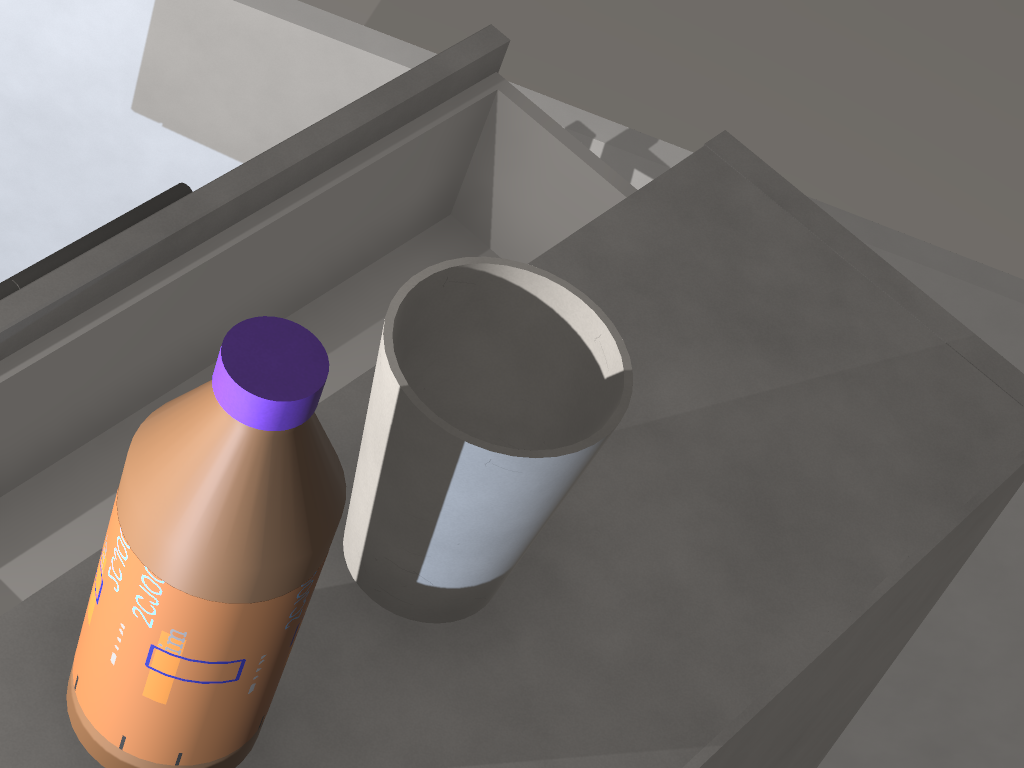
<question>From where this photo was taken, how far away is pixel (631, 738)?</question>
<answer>83.0 centimeters.</answer>
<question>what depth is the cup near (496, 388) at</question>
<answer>83.3 centimeters.</answer>
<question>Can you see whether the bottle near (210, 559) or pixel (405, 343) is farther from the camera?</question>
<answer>Pixel (405, 343).</answer>
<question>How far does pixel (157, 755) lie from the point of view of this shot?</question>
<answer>75.2 centimeters.</answer>
